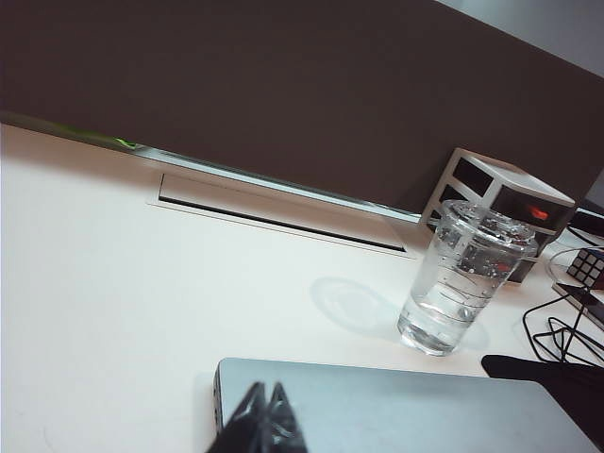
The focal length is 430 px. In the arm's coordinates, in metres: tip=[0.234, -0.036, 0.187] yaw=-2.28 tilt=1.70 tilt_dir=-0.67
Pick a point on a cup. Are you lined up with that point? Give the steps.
Cup: at (478, 244)
Going straight down, the gripper lands: below the picture
Offset right in the picture ≈ 0.175 m
Offset up in the picture ≈ 0.278 m
Picture right, in the arm's axes = (cos(yaw), sin(yaw)) = (cos(-2.28), sin(-2.28)) = (-0.651, -0.759)
Picture up, in the arm's axes = (-sin(yaw), cos(yaw)) = (0.759, -0.651)
Move = offset right * picture right + offset up * picture up = 0.175 * (-0.651, -0.759) + 0.278 * (0.759, -0.651) = (0.097, -0.314) m
Target = tip + move = (0.234, -0.036) + (0.097, -0.314) = (0.331, -0.350) m
Length of the move = sqrt(0.097^2 + (-0.314)^2) = 0.329 m
Lined up (within 0.02 m)? 0.329 >= 0.02, so no
